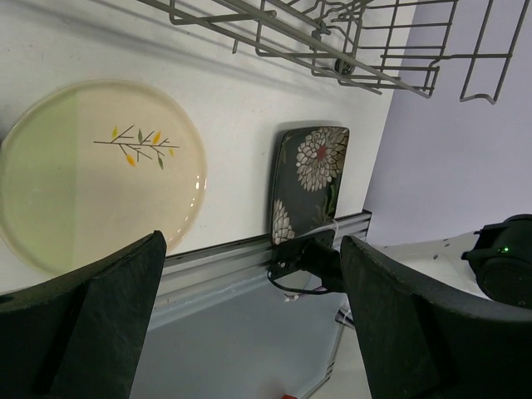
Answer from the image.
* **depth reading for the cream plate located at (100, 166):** 31.4 centimetres.
